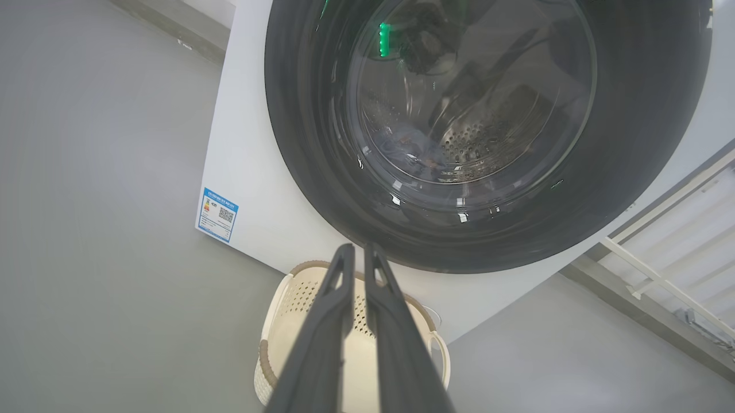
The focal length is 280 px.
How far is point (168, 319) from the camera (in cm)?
41.8
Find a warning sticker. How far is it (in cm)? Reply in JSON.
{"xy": [218, 213], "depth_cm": 50.6}
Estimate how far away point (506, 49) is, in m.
0.310
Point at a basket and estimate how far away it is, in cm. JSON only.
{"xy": [297, 306], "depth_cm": 50.8}
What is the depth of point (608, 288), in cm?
124.8
